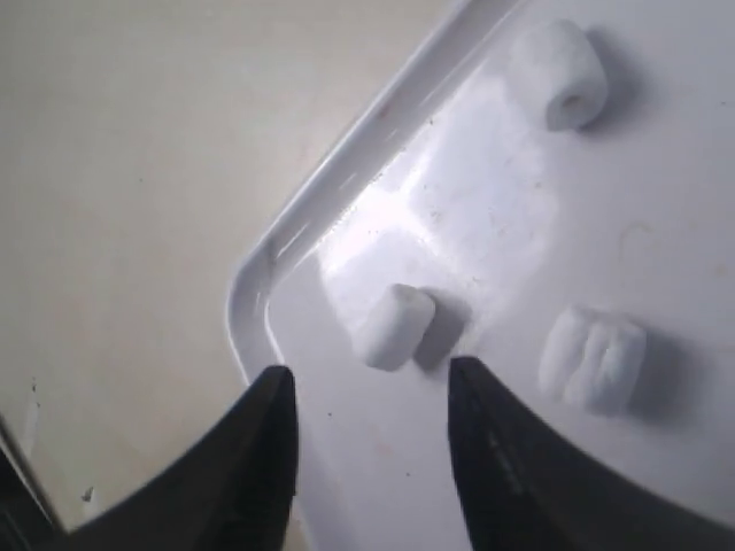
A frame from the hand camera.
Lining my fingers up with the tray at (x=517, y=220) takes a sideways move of 4.6 cm right.
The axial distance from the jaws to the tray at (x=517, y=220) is 6.6 cm.
